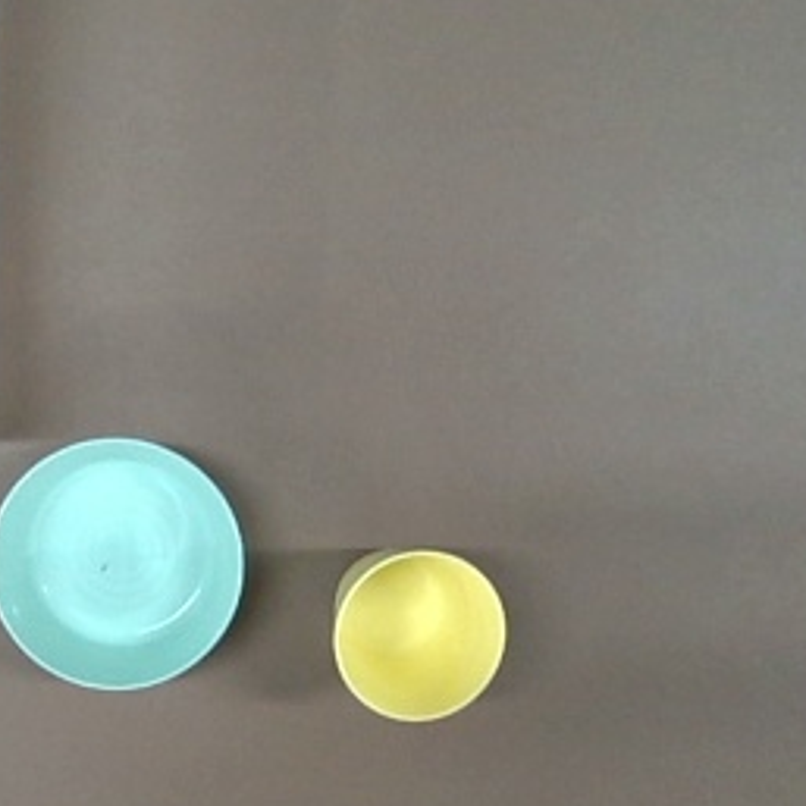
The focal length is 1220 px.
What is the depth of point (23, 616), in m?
0.588
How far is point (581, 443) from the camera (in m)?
0.611
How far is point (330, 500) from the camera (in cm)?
61.1
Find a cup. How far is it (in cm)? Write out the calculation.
Location: (415, 613)
Edge pixels: (420, 550), (420, 719)
Size in the image = 719 - 550 = 169 px
Actual size: about 8.1 cm
Distance from the camera = focal length * actual size / size in the image = 1220 * 8.1 / 169 = 58.5 cm
